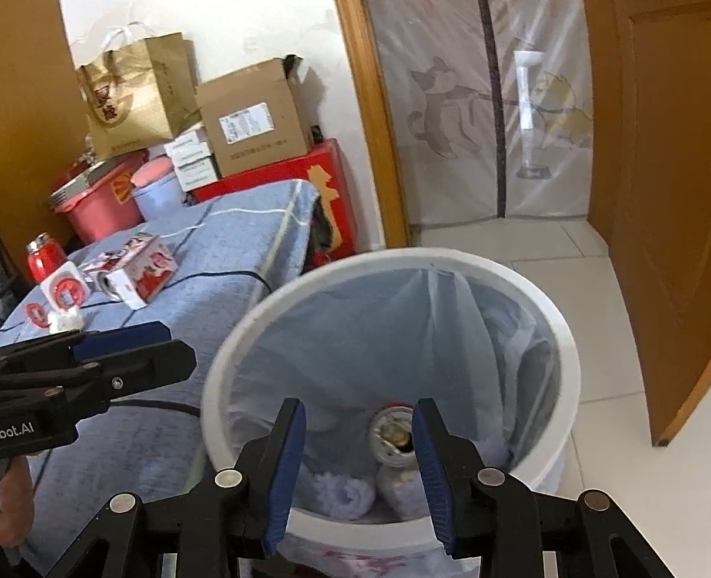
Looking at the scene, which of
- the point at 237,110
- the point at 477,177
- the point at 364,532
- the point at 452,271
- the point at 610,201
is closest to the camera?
the point at 364,532

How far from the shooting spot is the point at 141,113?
741mm

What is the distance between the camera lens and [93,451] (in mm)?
187

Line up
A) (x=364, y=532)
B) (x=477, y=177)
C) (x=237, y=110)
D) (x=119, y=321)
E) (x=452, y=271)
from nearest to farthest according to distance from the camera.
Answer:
1. (x=364, y=532)
2. (x=452, y=271)
3. (x=119, y=321)
4. (x=237, y=110)
5. (x=477, y=177)

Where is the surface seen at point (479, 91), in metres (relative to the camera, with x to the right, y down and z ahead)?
(0.426, -0.698, 1.078)

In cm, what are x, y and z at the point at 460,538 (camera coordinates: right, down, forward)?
(2.2, 5.1, 5.9)

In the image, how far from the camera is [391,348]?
0.330 meters

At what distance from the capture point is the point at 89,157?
86.6cm

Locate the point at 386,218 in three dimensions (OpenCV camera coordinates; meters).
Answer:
(0.098, -0.221, 1.118)

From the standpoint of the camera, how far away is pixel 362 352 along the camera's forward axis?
13.03 inches

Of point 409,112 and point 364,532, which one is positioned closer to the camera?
point 364,532

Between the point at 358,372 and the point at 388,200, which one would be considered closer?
the point at 358,372

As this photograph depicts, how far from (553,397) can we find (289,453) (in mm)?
156

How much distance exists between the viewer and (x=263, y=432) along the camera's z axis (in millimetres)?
242

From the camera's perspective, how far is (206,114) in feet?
2.581

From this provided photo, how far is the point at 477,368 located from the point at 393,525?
195 millimetres

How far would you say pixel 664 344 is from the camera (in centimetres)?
55.9

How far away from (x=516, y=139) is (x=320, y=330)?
1204 mm

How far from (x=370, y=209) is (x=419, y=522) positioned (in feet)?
3.405

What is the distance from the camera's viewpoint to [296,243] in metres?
0.441

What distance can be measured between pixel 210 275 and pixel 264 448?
0.294 meters

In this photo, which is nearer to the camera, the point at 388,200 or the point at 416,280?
the point at 416,280

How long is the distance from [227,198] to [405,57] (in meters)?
0.878
